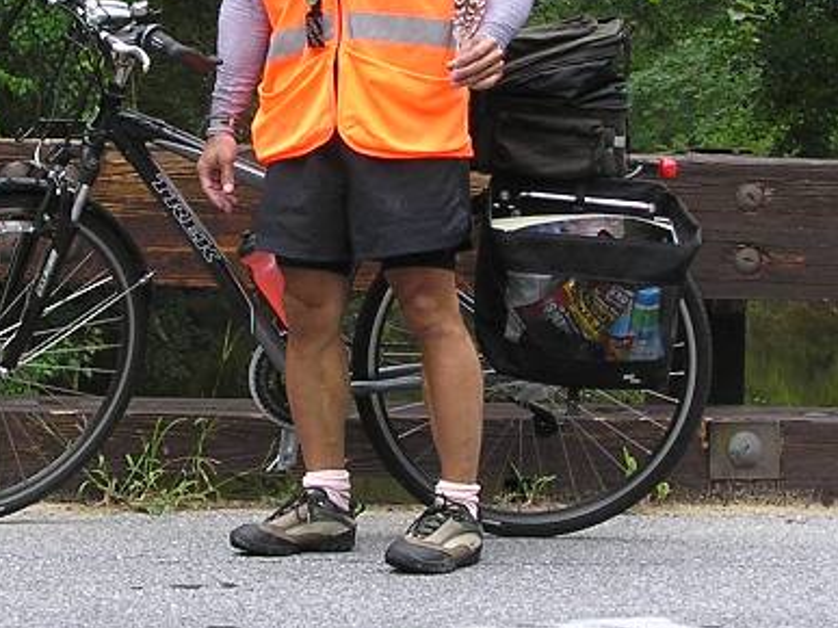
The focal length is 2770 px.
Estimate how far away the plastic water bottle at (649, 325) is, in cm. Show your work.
Endpoints: (647, 287), (647, 362)
Actual span ≈ 17.2 cm
Span in the image = 362 - 287 = 75 px
Distance = focal length × actual span / span in the image = 2770 × 17.2 / 75 = 635.3 cm
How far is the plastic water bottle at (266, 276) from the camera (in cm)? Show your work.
Endpoints: (245, 238), (286, 324)
Actual span ≈ 22.3 cm
Span in the image = √((286 - 245)² + (324 - 238)²) = 95 px
Distance = focal length × actual span / span in the image = 2770 × 22.3 / 95 = 650.2 cm
